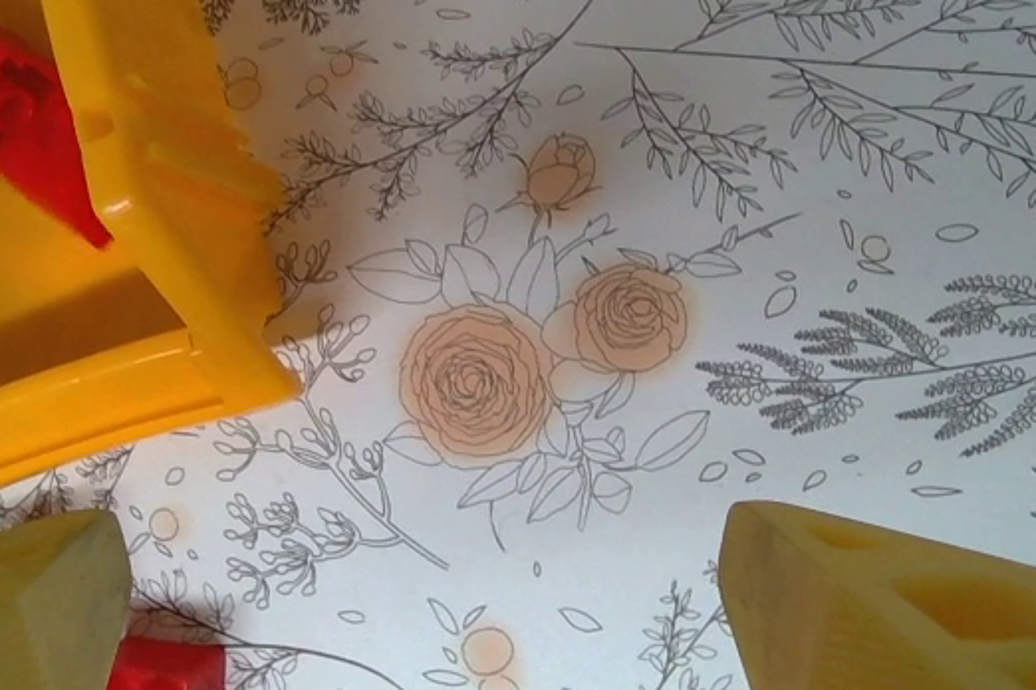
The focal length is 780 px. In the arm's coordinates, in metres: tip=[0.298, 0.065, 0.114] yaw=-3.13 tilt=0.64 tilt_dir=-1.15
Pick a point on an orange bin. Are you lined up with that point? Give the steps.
Orange bin: pixel (92, 169)
Spot straight below the gripper: (539, 447)
Gap right in the picture ≈ -0.067 m
Gap up in the picture ≈ 0.057 m
Picture right, in the arm's axes = (cos(yaw), sin(yaw)) = (cos(-3.13), sin(-3.13)) = (-1.000, -0.012)
Picture up, in the arm's axes = (-sin(yaw), cos(yaw)) = (0.012, -1.000)
Move = gap right × picture right + gap up × picture up = -0.067 × (-1.000, -0.012) + 0.057 × (0.012, -1.000) = (0.068, -0.056) m
Goal = tip + move = (0.298, 0.065) + (0.068, -0.056) = (0.366, 0.009) m
Distance to move = √(0.068² + (-0.056)²) = 0.088 m
Lined up (within 0.02 m)? 0.088 ≥ 0.02, so no
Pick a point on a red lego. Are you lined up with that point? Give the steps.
Red lego: pixel (161, 685)
Spot straight below the gripper: (539, 447)
Gap right in the picture ≈ -0.093 m
Gap up in the picture ≈ -0.057 m
Picture right, in the arm's axes = (cos(yaw), sin(yaw)) = (cos(-3.13), sin(-3.13)) = (-1.000, -0.012)
Picture up, in the arm's axes = (-sin(yaw), cos(yaw)) = (0.012, -1.000)
Move = gap right × picture right + gap up × picture up = -0.093 × (-1.000, -0.012) + (-0.057) × (0.012, -1.000) = (0.092, 0.058) m
Goal = tip + move = (0.298, 0.065) + (0.092, 0.058) = (0.390, 0.123) m
Distance to move = √(0.092² + 0.058²) = 0.109 m
Lined up (within 0.02 m)? 0.109 ≥ 0.02, so no
